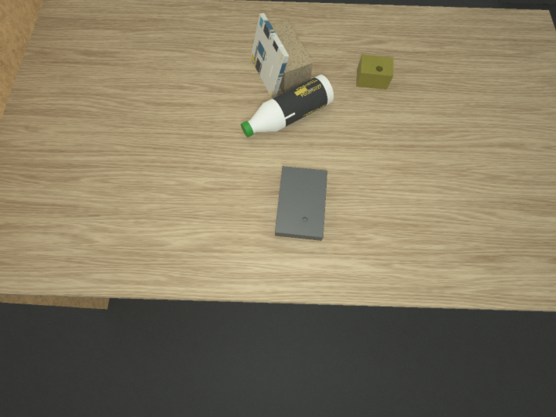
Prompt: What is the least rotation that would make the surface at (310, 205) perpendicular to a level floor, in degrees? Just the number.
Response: 90

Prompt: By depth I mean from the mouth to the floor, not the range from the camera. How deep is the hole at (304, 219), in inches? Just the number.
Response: 0.2

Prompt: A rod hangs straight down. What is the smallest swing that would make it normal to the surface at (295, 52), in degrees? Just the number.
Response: 0

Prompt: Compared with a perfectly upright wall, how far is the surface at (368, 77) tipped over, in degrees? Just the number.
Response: 1

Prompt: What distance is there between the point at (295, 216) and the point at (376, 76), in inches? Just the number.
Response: 13.9

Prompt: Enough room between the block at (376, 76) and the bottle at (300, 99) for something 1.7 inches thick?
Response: Yes

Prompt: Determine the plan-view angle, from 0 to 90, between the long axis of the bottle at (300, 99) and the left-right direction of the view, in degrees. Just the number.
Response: 31

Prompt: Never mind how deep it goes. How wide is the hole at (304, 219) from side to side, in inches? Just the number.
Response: 0.4

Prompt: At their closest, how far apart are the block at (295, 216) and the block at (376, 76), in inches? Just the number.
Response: 9.1

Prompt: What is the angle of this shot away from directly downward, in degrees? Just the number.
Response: 19

